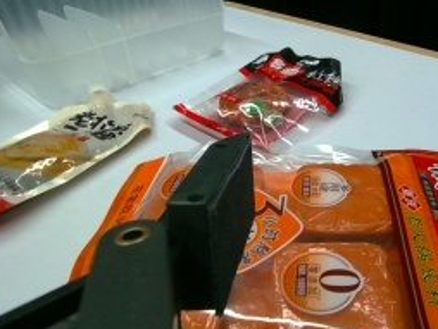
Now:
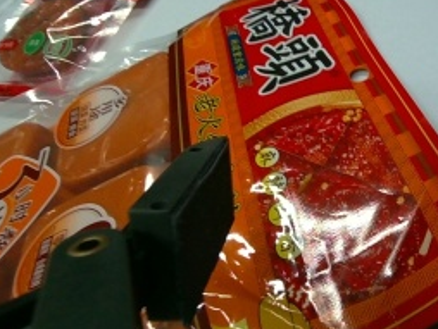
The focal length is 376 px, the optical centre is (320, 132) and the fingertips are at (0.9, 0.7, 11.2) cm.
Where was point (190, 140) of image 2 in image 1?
[409, 242]
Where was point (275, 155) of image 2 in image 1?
out of view
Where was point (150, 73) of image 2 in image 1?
[367, 177]
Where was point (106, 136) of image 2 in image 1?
[336, 209]
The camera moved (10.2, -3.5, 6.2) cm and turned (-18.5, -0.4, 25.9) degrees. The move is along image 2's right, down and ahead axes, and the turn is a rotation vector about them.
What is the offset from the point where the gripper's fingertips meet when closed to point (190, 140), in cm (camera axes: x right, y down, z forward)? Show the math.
In image 1: (409, 242)
Lens distortion: small
Without the rotation = (409, 242) rotated by (18.5, 0.4, -25.9) degrees = (421, 73)
Shift in x = 421 − 190 = 231 px
Pixels from centre = 421 − 320 = 101 px
Depth = (focal length × move right − pixels from centre × move ahead) / shift = (376 × 10.2 − 101 × 6.2) / 231 = (3835.2 − 626.2) / 231 = 3209 / 231 = 13.9 cm
Right of the camera = (x − centre x) × depth / focal length = (190 − 320) × 13.9 / 376 = -4.8 cm
Down from the camera = (y − centre y) × depth / focal length = (140 − 132) × 13.9 / 376 = 0.3 cm
From the fingertips = (right, down, depth) − fingertips = (-4.8, 0.3, 13.9) − (0.9, 0.7, 11.2) = (-5.7, -0.4, 2.7) cm
Is that point where the fingertips would close? no
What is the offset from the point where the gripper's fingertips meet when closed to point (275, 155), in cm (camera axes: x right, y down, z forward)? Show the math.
In image 1: out of view, so can't triangulate
Estimated depth ≈ 13.1 cm
Right of the camera = (x − centre x) × depth / focal length = (275 − 320) × 13.1 / 376 = -1.6 cm
Down from the camera = (y − centre y) × depth / focal length = (155 − 132) × 13.1 / 376 = 0.8 cm
From the fingertips = (right, down, depth) − fingertips = (-1.6, 0.8, 13.1) − (0.9, 0.7, 11.2) = (-2.5, 0.1, 1.9) cm
Is that point where the fingertips would close? no
